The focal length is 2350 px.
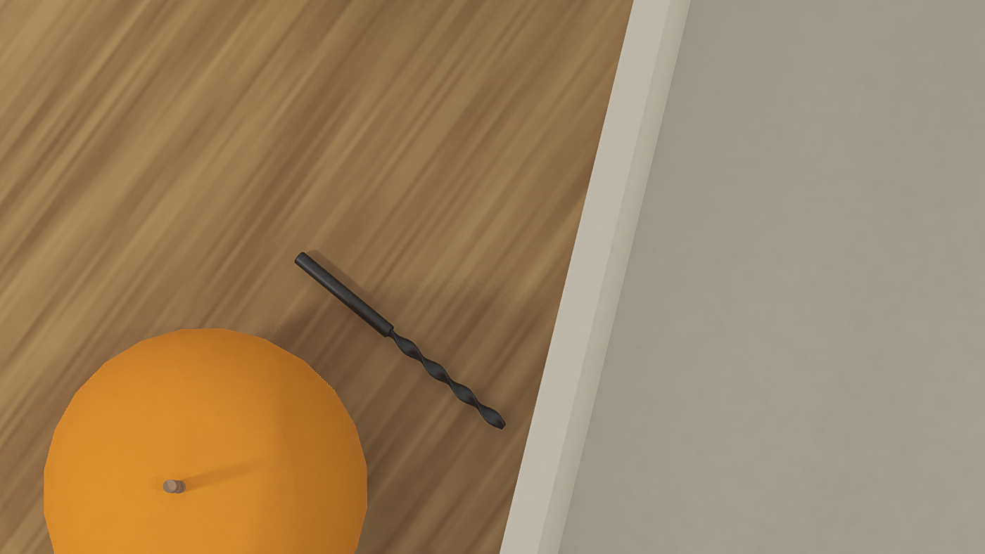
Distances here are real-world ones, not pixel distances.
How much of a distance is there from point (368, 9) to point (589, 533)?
125 mm

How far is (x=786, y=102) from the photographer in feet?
1.672

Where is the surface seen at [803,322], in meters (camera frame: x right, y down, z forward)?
(0.067, 0.010, 0.505)

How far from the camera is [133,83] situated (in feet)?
1.707

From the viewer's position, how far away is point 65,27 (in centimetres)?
52.2

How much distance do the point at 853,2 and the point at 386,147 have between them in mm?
106

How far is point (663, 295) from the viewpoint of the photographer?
1.662 feet

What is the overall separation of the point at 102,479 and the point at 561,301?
146mm

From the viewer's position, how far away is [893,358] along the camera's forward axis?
0.503 metres

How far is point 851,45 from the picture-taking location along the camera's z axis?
510 mm

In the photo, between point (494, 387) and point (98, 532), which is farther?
point (494, 387)

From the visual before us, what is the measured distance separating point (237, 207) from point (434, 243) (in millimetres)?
44

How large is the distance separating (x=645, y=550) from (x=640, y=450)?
0.021 m

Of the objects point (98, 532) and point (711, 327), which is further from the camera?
point (711, 327)

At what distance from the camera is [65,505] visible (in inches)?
18.09

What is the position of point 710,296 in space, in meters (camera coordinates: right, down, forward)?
(0.047, 0.004, 0.506)

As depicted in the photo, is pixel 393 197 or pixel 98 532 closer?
pixel 98 532

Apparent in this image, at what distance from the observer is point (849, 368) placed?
503mm

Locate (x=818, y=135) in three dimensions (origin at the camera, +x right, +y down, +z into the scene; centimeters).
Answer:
(7.1, -3.1, 50.9)

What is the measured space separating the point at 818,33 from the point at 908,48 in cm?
2.0

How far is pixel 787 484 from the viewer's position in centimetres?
50.1
